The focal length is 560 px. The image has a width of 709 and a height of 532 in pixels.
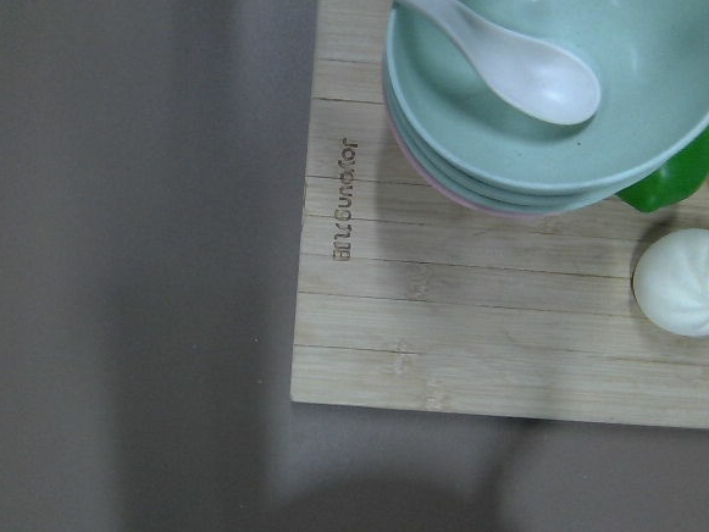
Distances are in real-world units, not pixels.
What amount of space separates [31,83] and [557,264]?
330mm

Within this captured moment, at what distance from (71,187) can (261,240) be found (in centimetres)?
11.8

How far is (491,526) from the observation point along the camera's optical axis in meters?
0.343

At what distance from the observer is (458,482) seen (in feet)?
1.124

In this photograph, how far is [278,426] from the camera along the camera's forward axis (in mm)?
339

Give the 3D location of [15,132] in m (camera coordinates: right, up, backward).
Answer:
(-0.202, 0.080, -0.335)

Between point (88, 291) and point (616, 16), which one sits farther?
point (88, 291)

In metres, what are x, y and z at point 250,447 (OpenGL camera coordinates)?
(-0.063, -0.110, -0.339)

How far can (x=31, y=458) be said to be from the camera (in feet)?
1.102

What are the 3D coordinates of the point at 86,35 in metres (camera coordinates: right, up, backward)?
(-0.160, 0.137, -0.336)

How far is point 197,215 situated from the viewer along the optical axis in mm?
338

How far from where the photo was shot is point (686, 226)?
33.7 cm

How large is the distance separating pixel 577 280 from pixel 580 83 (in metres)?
0.119

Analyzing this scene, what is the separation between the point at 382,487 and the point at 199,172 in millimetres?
220

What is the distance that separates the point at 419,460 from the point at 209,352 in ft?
0.470

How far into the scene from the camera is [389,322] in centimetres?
33.1

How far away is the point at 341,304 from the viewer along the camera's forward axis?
13.00 inches

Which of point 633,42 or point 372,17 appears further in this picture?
point 372,17

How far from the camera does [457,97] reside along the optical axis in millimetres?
277

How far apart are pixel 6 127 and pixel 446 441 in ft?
1.064

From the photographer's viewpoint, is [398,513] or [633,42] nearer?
[633,42]
